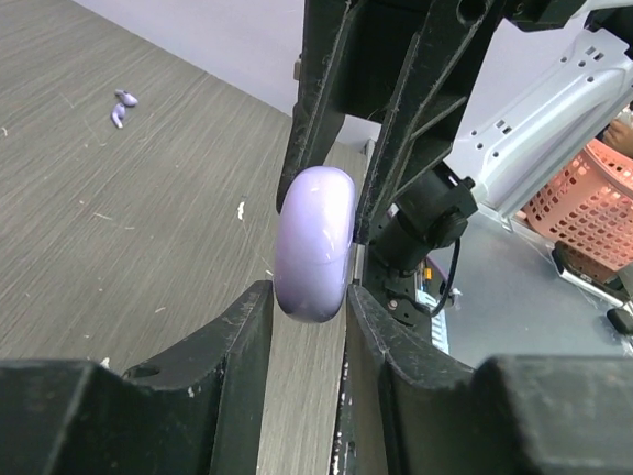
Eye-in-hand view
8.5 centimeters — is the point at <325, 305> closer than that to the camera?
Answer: Nope.
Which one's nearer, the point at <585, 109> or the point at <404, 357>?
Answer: The point at <404, 357>.
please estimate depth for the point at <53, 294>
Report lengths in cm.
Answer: 33.3 centimeters.
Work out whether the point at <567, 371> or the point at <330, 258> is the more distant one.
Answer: The point at <330, 258>.
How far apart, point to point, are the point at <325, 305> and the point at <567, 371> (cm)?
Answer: 8.5 centimeters.
